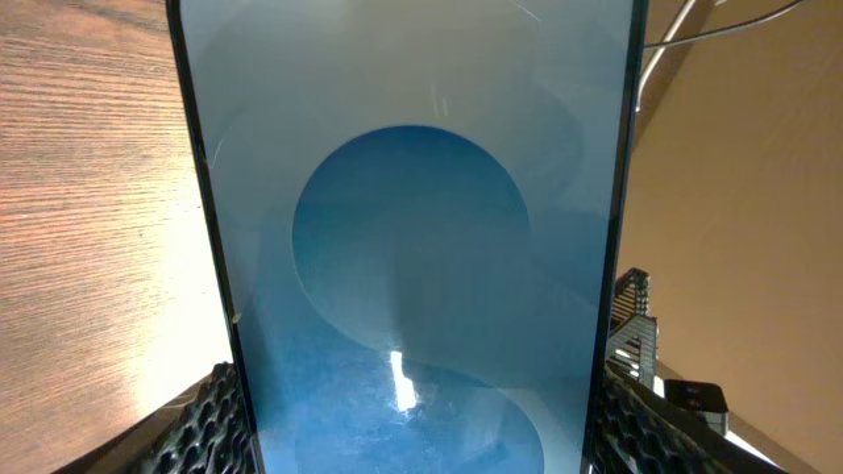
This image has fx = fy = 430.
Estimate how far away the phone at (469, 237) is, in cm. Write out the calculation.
Real span: about 7.6 cm
Endpoints: (211, 237), (618, 237)
Apparent span = 618 - 211 = 407 px
Depth = focal length * real span / apparent span = 430 * 7.6 / 407 = 8.0 cm
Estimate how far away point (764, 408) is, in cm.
71.2
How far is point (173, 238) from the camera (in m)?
0.21
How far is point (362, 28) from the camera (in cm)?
7.0
